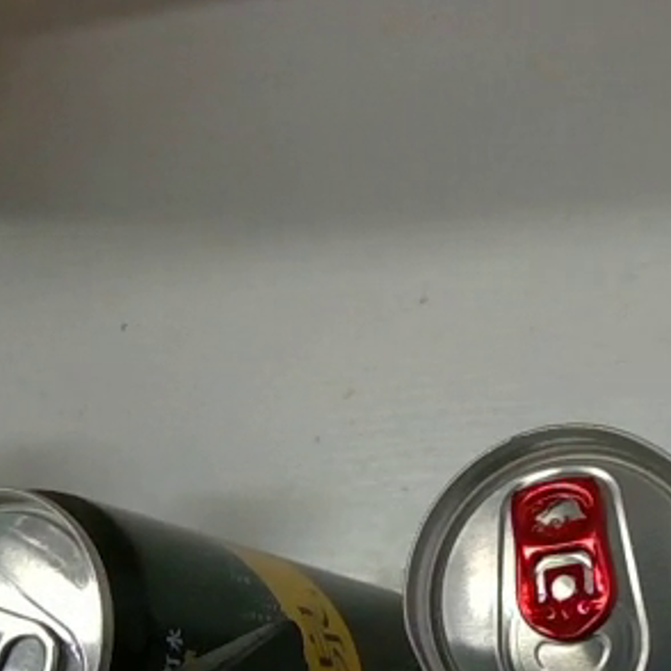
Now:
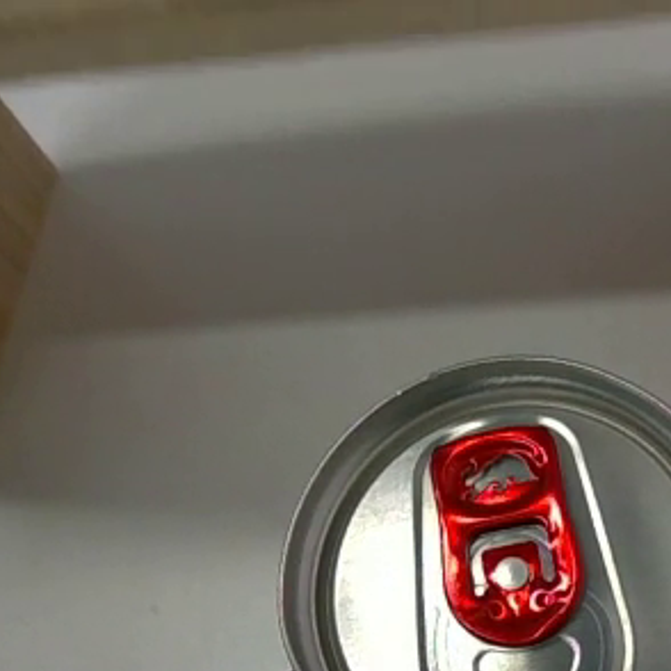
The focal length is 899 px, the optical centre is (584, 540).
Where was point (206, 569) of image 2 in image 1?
[177, 278]
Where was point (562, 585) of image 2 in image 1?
moved
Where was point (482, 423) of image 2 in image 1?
moved
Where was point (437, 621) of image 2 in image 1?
moved
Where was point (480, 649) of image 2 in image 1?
moved
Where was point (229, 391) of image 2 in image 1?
[204, 79]
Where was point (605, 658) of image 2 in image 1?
moved
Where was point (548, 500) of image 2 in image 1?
moved
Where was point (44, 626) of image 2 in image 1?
[19, 345]
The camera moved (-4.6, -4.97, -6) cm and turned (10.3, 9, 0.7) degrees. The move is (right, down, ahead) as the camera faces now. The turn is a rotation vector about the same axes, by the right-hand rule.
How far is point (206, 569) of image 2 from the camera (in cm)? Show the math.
Match in image 1: (177, 278)
Lens distortion: small
Without the rotation = (177, 278) rotated by (-10.3, -9, -0.7) degrees = (9, 437)
Disparity in x = 9 - 206 = -197 px
Pixels from centre = 9 - 584 = -575 px
Depth = (focal length × move right - pixels from centre × move ahead) / disparity = (899 × (-4.6) - (-575) × (-6)) / (-197) = (-4135.4 - 3450) / (-197) = -7585.4 / (-197) = 38.5 cm
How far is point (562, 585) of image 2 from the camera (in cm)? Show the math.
Match in image 1: it moved, so can't triangulate
Depth ≈ 9.7 cm
